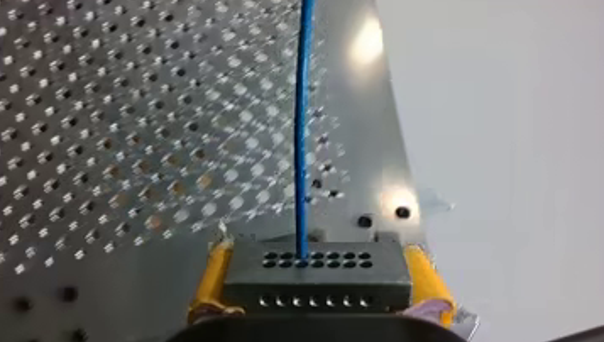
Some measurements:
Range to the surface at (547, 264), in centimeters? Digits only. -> 42.1
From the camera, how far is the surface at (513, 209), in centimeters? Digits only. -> 41.7
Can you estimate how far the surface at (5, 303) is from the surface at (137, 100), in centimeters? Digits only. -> 16.4
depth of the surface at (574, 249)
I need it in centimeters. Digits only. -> 42.4
